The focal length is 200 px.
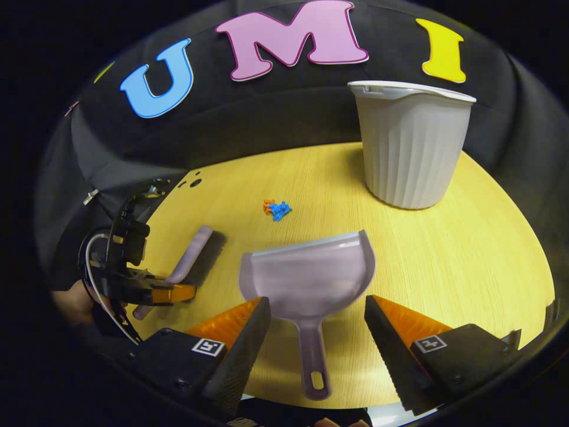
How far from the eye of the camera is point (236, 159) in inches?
25.60

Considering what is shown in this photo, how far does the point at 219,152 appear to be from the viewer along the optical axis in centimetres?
62.0

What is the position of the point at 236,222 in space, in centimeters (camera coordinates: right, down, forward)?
(-10.5, 2.2, 40.1)

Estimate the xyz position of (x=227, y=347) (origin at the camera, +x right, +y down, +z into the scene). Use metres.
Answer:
(-0.034, 0.079, 0.073)

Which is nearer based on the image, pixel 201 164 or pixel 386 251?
pixel 386 251

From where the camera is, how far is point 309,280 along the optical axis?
256 mm

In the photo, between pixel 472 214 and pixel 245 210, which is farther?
pixel 245 210

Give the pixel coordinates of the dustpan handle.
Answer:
(310, 362)

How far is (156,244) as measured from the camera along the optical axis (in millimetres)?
444

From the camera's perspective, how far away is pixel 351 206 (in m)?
0.34

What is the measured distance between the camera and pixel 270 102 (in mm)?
442

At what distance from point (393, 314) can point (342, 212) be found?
26.2cm

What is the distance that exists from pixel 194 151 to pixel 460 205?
814 mm

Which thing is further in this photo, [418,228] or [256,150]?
[256,150]

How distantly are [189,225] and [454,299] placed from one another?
56.9 centimetres

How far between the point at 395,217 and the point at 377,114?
20.3cm

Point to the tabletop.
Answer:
(466,261)

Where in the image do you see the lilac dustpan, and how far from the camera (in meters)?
(307,279), 0.259 meters

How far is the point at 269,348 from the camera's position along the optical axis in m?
0.19

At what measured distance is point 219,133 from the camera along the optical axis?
0.55m
